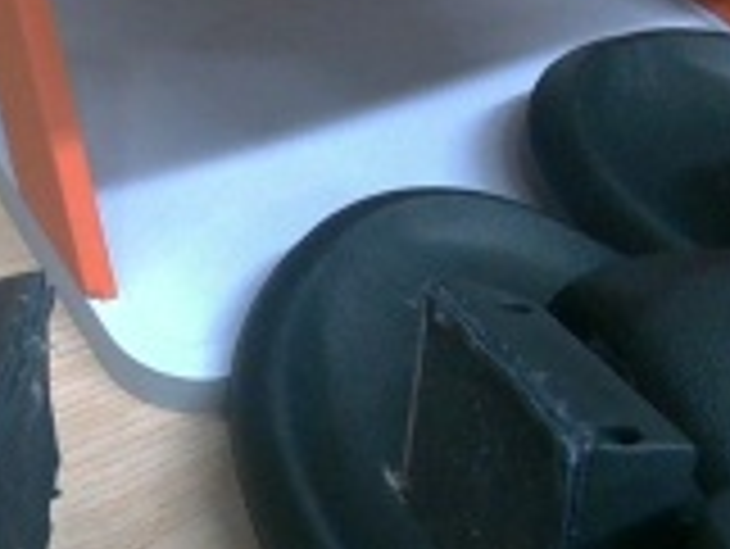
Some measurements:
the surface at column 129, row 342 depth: 20.5 cm
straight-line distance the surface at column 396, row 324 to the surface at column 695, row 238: 7.8 cm
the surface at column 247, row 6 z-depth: 30.4 cm
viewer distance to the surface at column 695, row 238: 24.7 cm
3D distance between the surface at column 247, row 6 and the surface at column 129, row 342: 13.8 cm
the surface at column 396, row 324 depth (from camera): 21.2 cm
